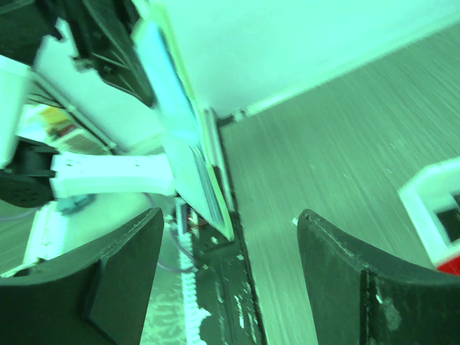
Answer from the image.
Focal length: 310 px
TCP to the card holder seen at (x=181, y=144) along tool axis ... 8.4 cm
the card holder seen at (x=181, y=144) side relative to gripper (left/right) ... left
